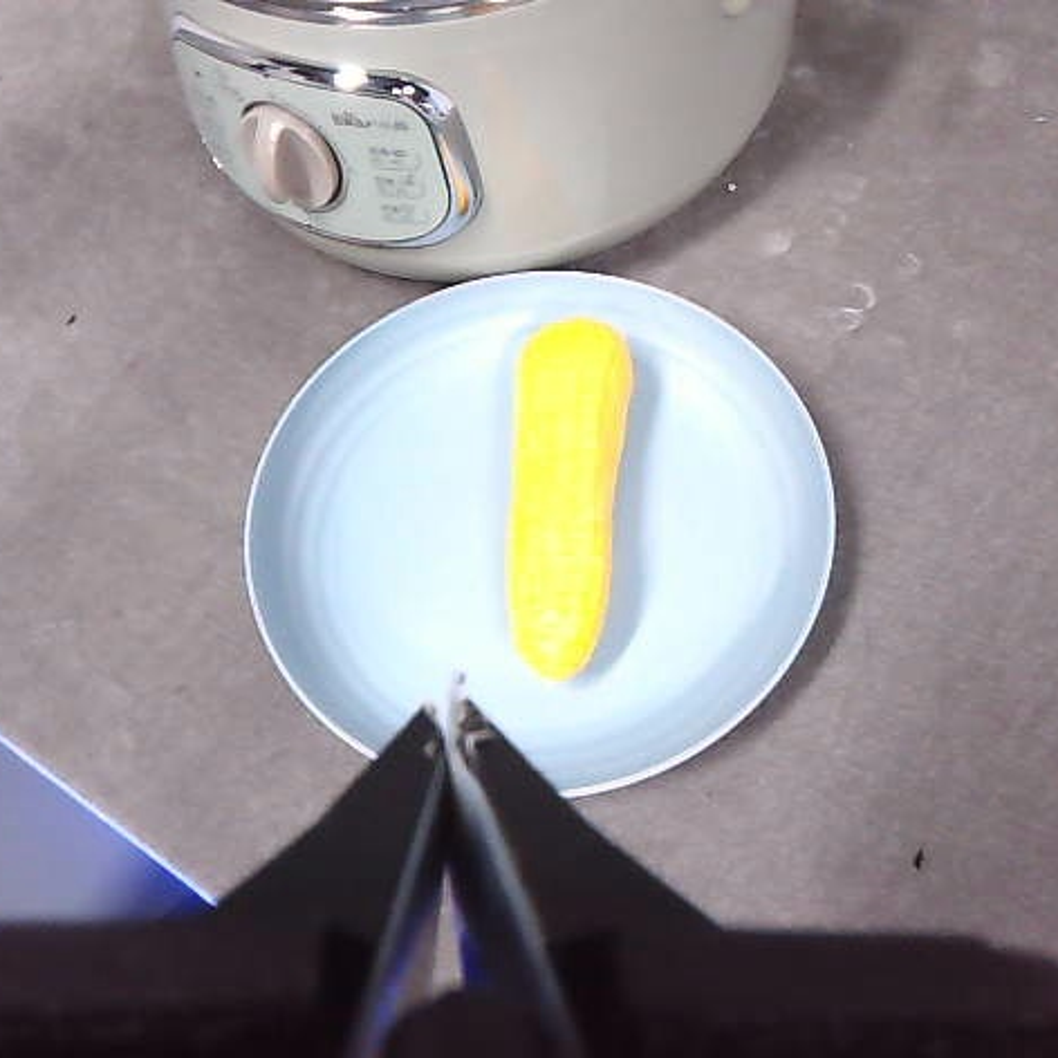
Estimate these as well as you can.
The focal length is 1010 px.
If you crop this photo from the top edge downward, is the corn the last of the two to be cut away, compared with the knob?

yes

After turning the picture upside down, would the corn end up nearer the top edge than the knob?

yes

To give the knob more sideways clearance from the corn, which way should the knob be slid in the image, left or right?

left

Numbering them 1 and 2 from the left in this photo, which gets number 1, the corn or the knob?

the knob

